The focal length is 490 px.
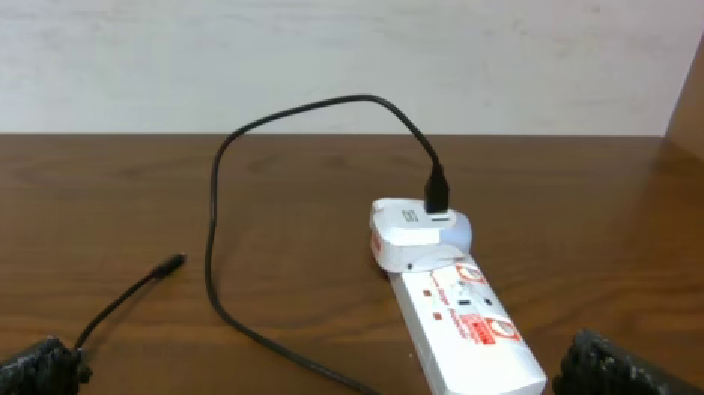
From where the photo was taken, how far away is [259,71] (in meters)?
0.562

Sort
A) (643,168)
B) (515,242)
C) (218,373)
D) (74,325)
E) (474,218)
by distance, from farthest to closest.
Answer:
(643,168) → (474,218) → (515,242) → (74,325) → (218,373)

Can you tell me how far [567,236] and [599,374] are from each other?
0.386m

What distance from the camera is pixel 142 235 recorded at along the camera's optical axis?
0.408 metres

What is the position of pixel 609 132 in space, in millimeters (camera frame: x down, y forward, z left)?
(-84, 671, -336)

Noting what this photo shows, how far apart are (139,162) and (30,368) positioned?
490mm

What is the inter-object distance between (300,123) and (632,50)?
0.410 meters

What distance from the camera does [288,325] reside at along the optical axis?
0.330m

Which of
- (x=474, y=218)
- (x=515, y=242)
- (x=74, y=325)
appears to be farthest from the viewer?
(x=474, y=218)

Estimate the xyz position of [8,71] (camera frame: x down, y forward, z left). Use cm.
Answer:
(-14.4, 51.7, 38.9)

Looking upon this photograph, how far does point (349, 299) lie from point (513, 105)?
15.41 inches

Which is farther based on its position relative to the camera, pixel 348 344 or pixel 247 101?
pixel 247 101

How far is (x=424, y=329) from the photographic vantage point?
305mm

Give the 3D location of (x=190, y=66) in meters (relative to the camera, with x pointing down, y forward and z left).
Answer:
(-0.150, 0.546, 0.186)

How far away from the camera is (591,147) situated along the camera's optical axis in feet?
2.026

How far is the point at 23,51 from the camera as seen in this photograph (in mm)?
509

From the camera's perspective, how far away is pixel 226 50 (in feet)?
1.785

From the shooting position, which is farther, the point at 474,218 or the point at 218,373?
the point at 474,218

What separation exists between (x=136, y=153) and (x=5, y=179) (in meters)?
0.135

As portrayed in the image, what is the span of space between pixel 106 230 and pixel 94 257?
40 millimetres

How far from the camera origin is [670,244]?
0.446 m

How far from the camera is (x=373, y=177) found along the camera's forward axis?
52.0 cm

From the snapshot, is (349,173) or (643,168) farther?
(643,168)
